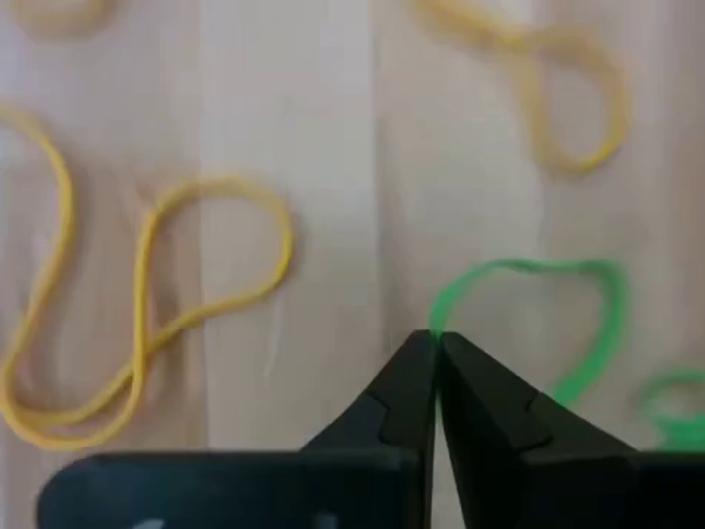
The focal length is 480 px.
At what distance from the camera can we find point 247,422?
11.8 centimetres

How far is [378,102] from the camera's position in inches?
4.88

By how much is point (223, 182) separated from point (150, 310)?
1.37 inches

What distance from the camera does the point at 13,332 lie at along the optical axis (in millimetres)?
112

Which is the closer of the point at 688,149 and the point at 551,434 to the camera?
the point at 551,434

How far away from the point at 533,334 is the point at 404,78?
7.8 centimetres

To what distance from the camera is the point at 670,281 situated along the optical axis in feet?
0.440

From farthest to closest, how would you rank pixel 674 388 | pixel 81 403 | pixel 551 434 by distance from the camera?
pixel 674 388
pixel 81 403
pixel 551 434

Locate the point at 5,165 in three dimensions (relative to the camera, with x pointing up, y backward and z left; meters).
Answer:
(0.022, -0.113, 0.077)

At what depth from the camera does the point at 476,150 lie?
127 mm

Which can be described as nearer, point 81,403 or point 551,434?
point 551,434

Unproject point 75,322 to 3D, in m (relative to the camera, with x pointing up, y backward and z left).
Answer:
(-0.013, -0.114, 0.063)

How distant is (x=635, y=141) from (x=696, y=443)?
0.093 m

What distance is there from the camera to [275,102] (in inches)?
4.74

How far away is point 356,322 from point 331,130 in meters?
0.049

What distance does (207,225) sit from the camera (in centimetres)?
11.8

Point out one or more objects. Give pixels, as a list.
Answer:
- green band (538, 318)

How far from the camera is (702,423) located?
0.135 meters
